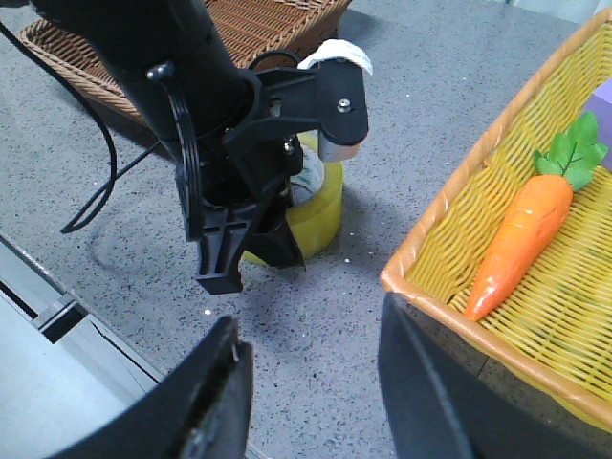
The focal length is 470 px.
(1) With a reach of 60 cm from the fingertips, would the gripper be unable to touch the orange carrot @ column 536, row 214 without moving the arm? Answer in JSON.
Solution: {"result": false}
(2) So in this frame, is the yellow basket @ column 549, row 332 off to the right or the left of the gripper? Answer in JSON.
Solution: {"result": "right"}
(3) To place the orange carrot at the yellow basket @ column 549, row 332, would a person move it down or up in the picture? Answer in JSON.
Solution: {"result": "down"}
